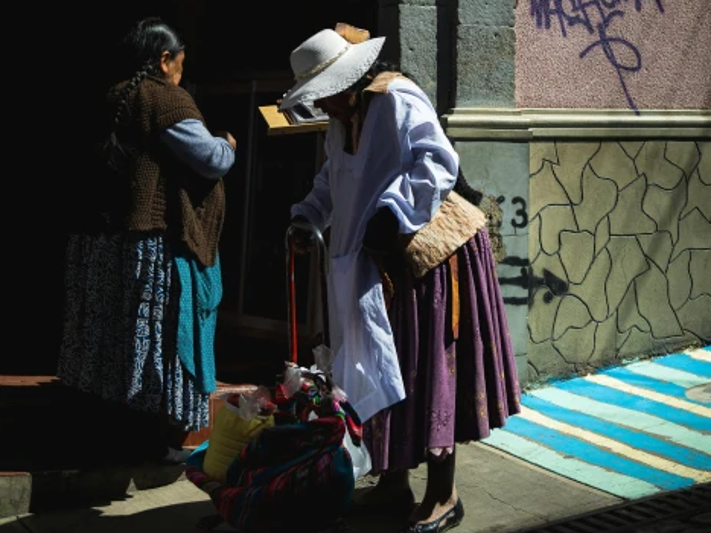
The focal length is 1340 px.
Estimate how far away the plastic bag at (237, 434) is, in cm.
458.4
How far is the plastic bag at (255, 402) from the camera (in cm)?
459.0
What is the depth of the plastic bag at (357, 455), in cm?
491.0
